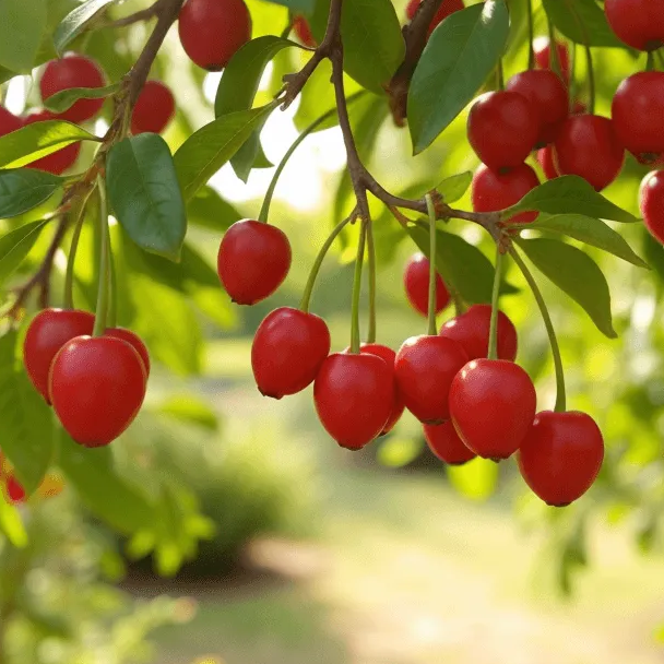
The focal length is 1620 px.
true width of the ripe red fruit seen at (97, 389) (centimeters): 1.5
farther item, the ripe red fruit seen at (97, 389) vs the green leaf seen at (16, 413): green leaf
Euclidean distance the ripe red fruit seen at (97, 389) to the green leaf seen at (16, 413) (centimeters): 7.8
